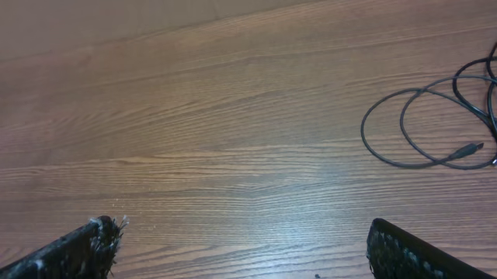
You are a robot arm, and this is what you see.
Query: Q: how far are the fingertips from the small plug seen at (468, 150)? I need it in cm. A rough figure will do.
Result: 43
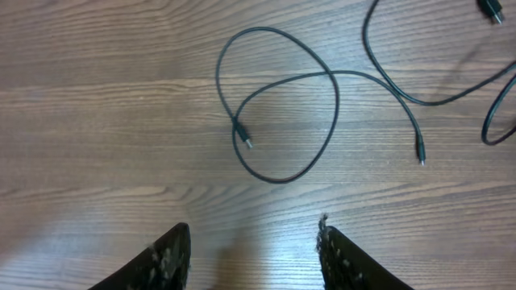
Query: Q: how far are the fingertips from the small plug seen at (497, 18)? I need it in cm. A rough figure will do.
Result: 41
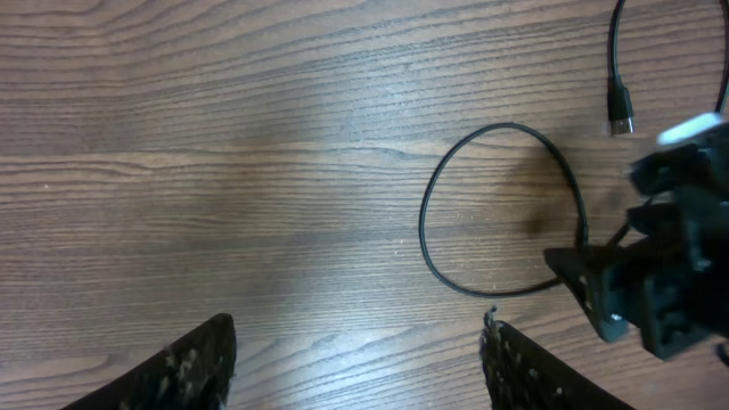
Query: Q: how far are the fingertips from the small plug? I need it in cm. A rough figure will do.
Result: 34
